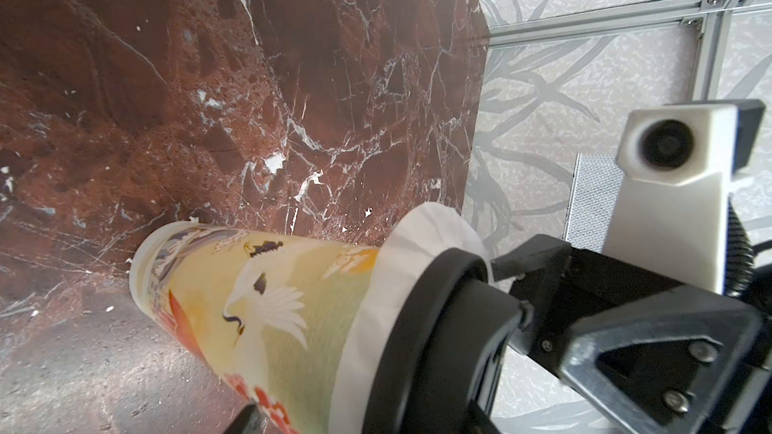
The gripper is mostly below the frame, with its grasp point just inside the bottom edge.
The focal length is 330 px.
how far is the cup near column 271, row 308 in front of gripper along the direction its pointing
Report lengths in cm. 2.2 centimeters
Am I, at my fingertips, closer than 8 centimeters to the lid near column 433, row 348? Yes
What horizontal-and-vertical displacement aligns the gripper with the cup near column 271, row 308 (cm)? 2.6 centimeters left; 2.0 centimeters up
